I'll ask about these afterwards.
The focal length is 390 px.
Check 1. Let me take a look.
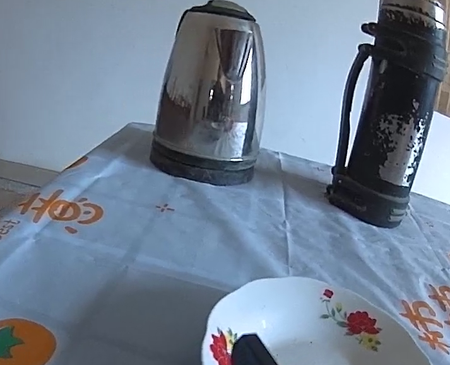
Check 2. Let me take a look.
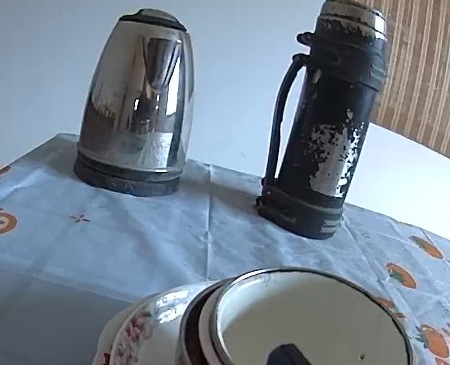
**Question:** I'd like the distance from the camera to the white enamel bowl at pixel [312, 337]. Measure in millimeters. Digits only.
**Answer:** 202

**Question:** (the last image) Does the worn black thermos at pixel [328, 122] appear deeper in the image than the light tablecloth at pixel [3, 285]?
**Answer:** Yes.

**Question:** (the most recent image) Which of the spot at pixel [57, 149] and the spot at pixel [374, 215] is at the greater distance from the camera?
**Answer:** spot at pixel [374, 215]

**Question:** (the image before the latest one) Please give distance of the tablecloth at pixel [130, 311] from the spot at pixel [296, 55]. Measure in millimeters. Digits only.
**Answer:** 1642

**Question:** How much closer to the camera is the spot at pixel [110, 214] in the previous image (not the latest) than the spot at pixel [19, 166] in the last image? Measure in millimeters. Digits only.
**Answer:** 96

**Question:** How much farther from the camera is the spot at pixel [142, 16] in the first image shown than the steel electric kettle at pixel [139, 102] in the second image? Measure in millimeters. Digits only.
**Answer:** 1231

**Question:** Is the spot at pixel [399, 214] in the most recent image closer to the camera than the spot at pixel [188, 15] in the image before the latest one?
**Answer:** No.

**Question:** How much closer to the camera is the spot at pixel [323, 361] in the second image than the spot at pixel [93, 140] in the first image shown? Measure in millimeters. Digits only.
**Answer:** 1796

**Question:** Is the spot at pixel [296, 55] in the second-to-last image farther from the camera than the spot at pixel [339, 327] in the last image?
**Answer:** Yes.

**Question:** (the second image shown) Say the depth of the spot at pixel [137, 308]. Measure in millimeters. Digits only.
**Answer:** 230

